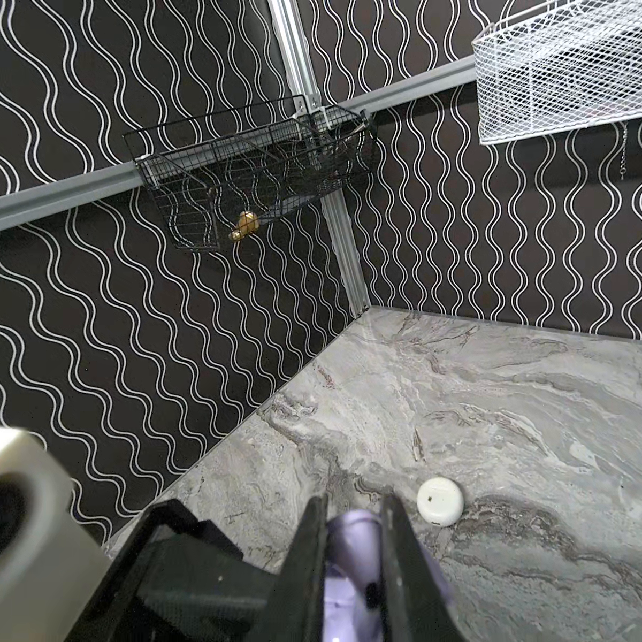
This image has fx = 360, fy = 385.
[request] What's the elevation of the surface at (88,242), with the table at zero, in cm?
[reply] 32.6 centimetres
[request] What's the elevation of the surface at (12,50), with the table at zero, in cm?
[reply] 52.9 centimetres
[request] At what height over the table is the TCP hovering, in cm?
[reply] 28.6 centimetres
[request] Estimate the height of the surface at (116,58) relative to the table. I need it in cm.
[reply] 51.5 centimetres
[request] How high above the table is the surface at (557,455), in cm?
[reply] 0.0 centimetres
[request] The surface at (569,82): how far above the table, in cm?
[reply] 34.4 centimetres
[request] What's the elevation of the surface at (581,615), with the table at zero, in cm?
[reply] 0.0 centimetres
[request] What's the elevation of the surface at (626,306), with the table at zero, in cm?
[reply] 2.9 centimetres
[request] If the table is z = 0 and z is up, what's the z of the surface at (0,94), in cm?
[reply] 49.1 centimetres
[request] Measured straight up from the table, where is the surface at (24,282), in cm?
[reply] 31.0 centimetres
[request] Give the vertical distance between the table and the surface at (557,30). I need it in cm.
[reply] 39.3 centimetres
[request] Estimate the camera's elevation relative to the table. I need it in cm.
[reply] 37.0 centimetres
